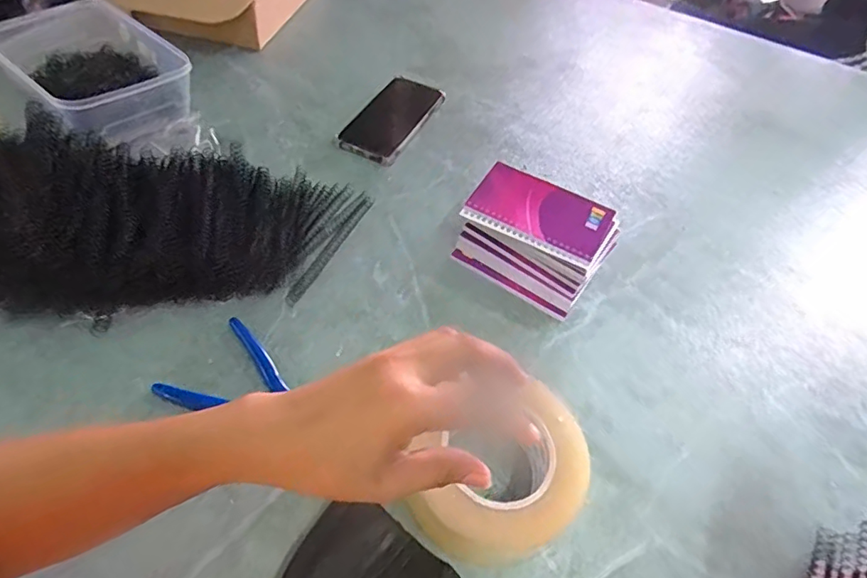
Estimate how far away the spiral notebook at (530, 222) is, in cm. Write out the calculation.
Edge pixels: (476, 186), (605, 245)
Actual size across the view: about 14.0 cm
Size in pixels = sqrt((605 - 476)^2 + (245 - 186)^2) = 142 px
Focal length: about 530 px
Distance from the camera = focal length * actual size / size in pixels = 530 * 14.0 / 142 = 52.3 cm
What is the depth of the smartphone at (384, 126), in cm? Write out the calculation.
Edge pixels: (419, 82), (358, 155)
Actual size across the view: about 12.3 cm
Size in pixels = sqrt((419 - 358)^2 + (155 - 82)^2) = 95 px
Distance from the camera = focal length * actual size / size in pixels = 530 * 12.3 / 95 = 68.6 cm
